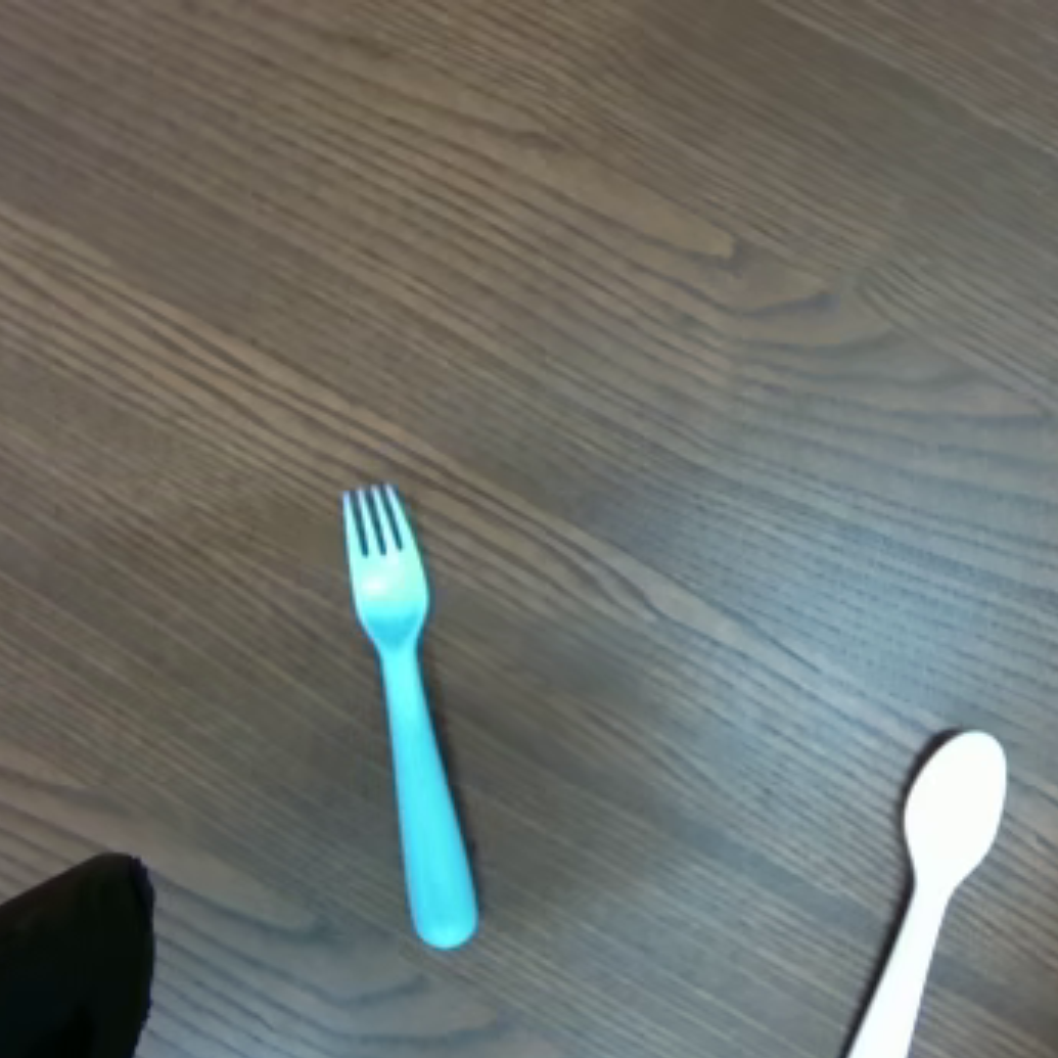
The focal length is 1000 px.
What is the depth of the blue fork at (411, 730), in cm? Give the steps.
Physical span ≈ 15.8 cm
Edge pixels: (374, 490), (445, 947)
Span in the image = √((445 − 374)² + (947 − 490)²) = 462 px
Depth = focal length × physical span ÷ span in the image = 1000 × 15.8 ÷ 462 = 34.2 cm
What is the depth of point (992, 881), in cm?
35.4
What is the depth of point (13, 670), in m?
0.344
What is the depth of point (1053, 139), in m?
0.377
